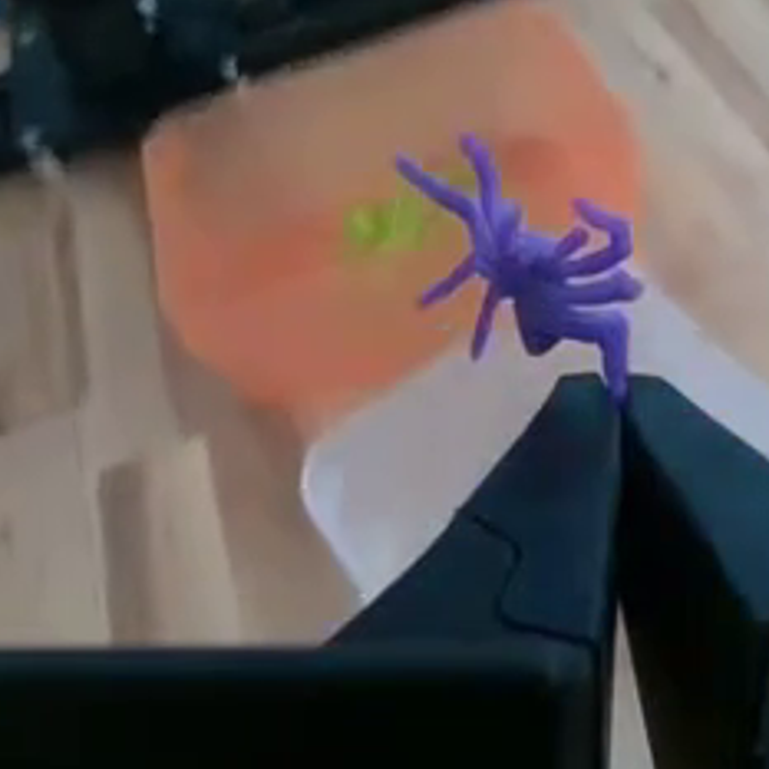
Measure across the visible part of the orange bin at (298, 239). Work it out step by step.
Actual size ~ 19.6 cm
Edge pixels: (168, 320), (589, 59)
Size in the image = sqrt((589 - 168)**2 + (320 - 59)**2) = 495 px
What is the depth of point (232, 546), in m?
0.383
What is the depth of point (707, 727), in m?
0.071
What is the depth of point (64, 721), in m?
0.034
